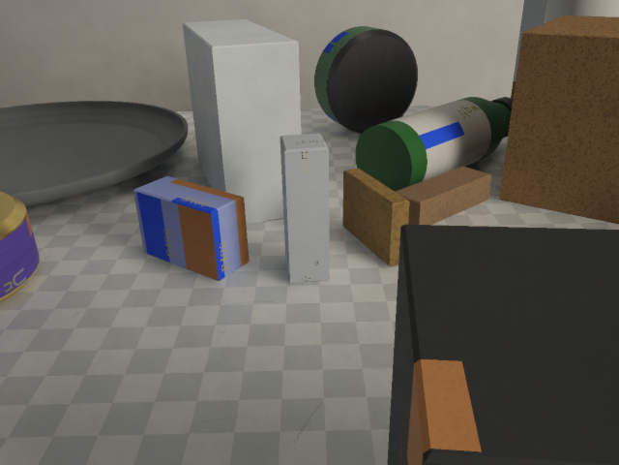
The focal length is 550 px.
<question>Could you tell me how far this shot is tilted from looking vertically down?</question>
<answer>About 63 degrees.</answer>
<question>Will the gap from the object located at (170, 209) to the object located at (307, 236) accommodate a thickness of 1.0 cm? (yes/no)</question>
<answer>Yes.</answer>
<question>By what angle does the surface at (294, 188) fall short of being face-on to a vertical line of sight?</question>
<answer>About 90 degrees.</answer>
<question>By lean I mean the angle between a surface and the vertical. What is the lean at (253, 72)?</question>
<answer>About 0 degrees.</answer>
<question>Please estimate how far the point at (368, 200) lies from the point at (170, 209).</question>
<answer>About 9.7 cm.</answer>
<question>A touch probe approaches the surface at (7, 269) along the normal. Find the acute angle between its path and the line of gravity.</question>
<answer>About 90 degrees.</answer>
